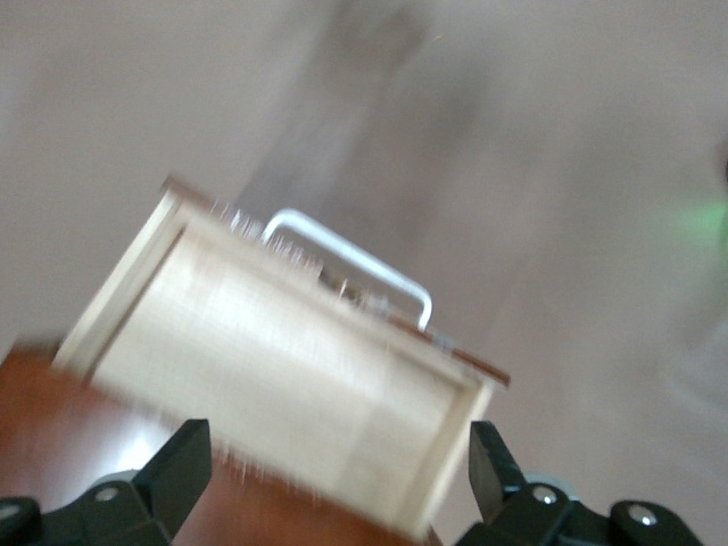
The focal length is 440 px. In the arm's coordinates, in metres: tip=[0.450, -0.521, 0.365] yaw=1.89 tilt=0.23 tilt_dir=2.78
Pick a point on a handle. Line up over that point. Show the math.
Handle: pixel (289, 218)
Spot straight below the gripper: (319, 368)
Error right in the image ≈ -0.031 m
Error up in the image ≈ 0.166 m
Image right, in the arm's axes = (cos(yaw), sin(yaw)) = (cos(1.89), sin(1.89)) = (-0.314, 0.949)
Image up, in the arm's axes = (-sin(yaw), cos(yaw)) = (-0.949, -0.314)
Move = error right × image right + error up × image up = -0.031 × (-0.314, 0.949) + 0.166 × (-0.949, -0.314) = (-0.148, -0.082) m
Target = tip + move = (0.450, -0.521) + (-0.148, -0.082) = (0.302, -0.603) m
Length of the move = √((-0.148)² + (-0.082)²) = 0.169 m
Lined up before the move (within 0.02 m)? 0.169 ≥ 0.02, so no
